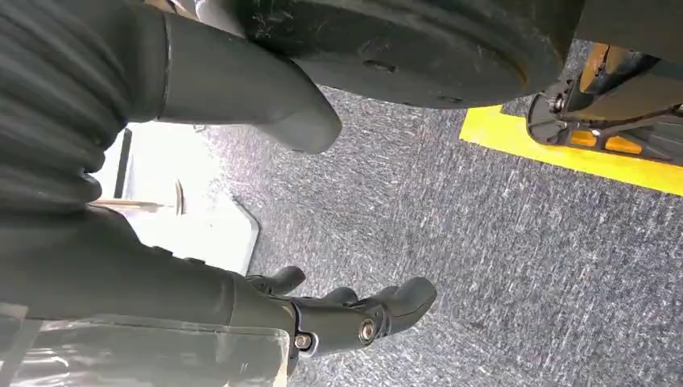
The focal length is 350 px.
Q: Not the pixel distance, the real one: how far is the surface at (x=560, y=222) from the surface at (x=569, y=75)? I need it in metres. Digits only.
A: 0.252
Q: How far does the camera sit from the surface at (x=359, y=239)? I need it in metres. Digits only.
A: 0.952
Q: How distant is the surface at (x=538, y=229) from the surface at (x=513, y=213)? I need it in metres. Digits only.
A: 0.052
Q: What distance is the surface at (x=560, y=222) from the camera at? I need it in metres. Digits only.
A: 0.597
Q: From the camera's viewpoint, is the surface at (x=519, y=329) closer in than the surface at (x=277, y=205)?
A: yes
